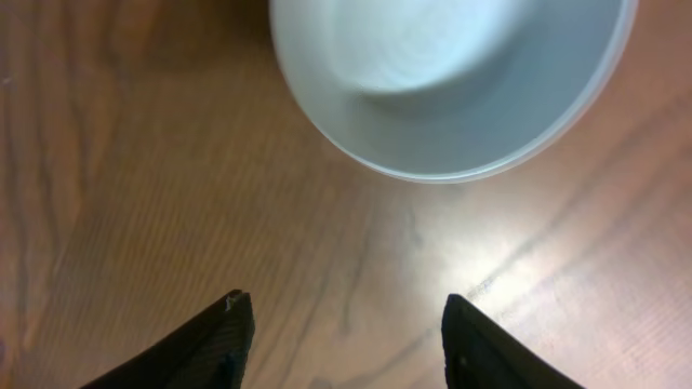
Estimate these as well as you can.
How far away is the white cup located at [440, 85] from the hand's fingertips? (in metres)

0.124

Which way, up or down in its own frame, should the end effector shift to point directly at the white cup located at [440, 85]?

up

